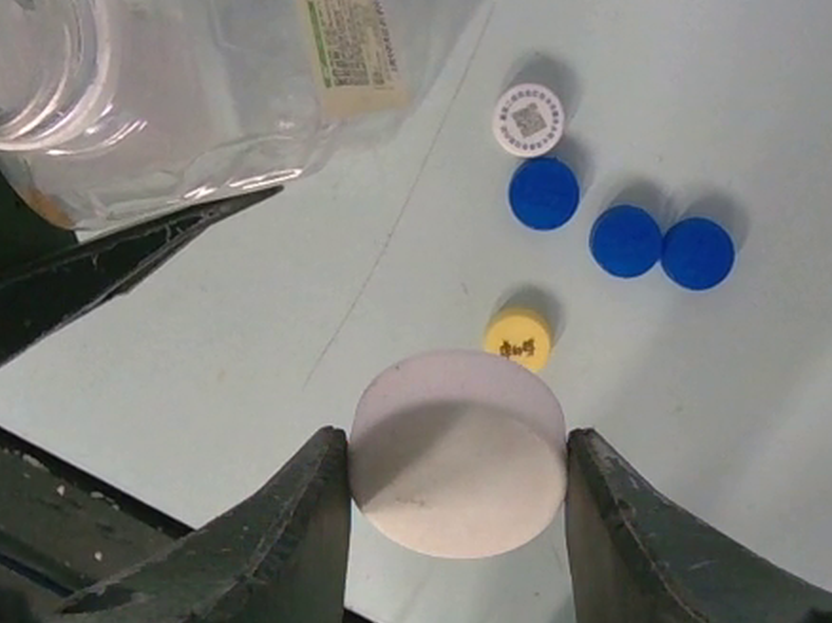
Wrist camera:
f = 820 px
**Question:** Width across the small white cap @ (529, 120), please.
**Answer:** approximately 2.9 centimetres

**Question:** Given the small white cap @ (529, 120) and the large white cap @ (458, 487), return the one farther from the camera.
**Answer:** the small white cap

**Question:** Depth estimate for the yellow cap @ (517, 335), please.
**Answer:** approximately 35.8 centimetres

